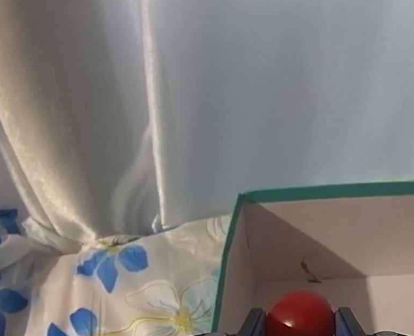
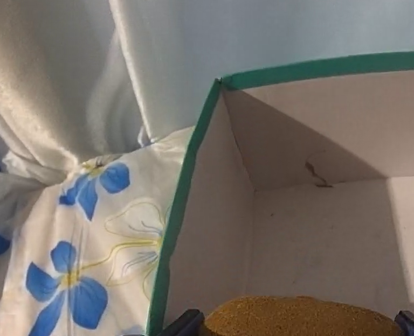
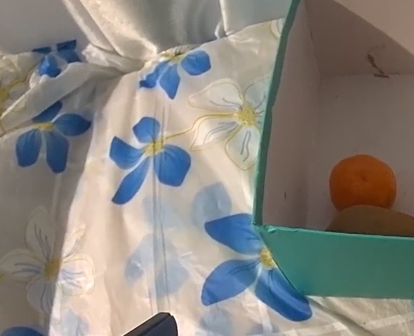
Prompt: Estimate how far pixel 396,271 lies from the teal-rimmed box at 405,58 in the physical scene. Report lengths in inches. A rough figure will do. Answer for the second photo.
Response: 5

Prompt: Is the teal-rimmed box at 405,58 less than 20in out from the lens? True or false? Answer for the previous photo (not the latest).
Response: True.

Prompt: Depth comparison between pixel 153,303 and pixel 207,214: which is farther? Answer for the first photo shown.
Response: pixel 207,214

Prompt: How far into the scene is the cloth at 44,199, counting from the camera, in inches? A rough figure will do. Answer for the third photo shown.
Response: 15

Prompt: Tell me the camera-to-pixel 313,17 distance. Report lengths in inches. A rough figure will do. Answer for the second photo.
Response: 12

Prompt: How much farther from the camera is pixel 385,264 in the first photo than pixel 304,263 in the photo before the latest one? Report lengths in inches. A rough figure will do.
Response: 3

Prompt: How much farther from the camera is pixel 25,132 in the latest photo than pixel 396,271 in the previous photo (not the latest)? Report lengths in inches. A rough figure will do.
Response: 7

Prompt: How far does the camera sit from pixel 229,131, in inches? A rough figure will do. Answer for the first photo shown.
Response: 15

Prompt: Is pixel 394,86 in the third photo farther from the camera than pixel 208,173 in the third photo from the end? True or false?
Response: False.

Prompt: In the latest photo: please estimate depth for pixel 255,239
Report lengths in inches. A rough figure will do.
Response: 11

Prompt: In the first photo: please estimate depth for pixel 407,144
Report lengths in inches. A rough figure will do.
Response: 16

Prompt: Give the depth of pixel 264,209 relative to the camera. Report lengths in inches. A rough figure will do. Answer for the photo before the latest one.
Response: 12

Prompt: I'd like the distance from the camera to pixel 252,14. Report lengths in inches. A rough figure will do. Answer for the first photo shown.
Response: 12

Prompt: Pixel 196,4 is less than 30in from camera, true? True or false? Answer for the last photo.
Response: True.

